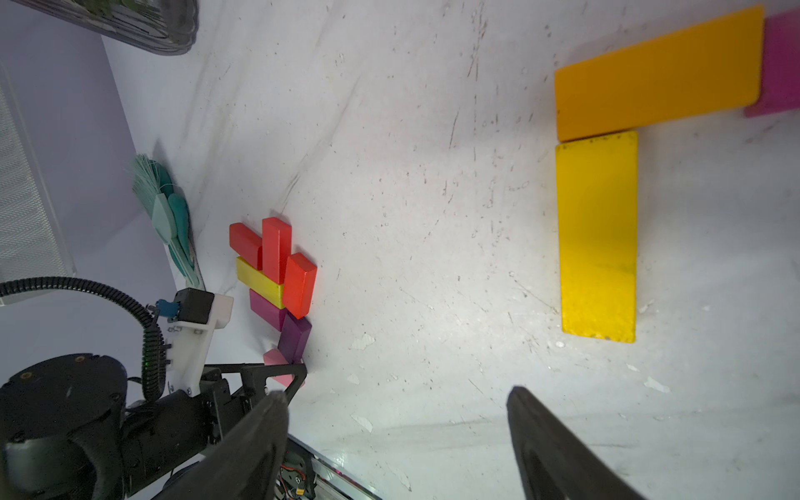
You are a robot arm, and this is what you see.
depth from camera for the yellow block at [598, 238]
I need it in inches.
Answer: 5.1 inches
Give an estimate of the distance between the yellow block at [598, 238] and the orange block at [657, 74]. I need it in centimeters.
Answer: 6.3 centimeters
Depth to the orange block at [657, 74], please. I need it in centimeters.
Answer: 10.7 centimeters
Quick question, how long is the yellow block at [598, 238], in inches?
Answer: 3.5 inches
